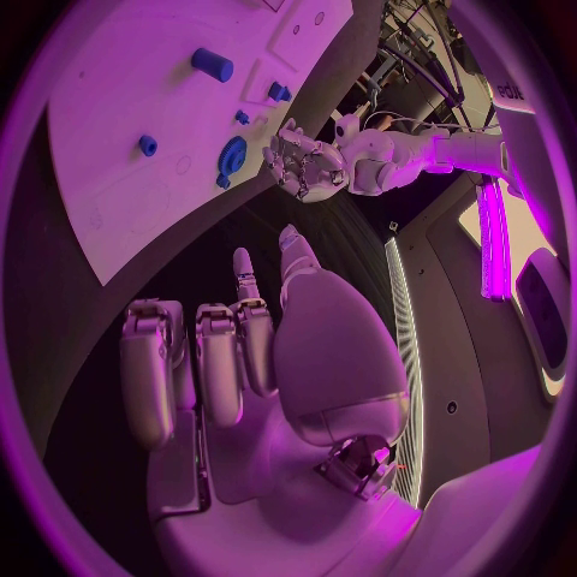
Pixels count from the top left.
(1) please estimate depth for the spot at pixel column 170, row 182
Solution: 16.3 cm
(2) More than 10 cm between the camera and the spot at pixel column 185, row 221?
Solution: yes
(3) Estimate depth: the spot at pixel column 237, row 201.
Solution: 42.5 cm
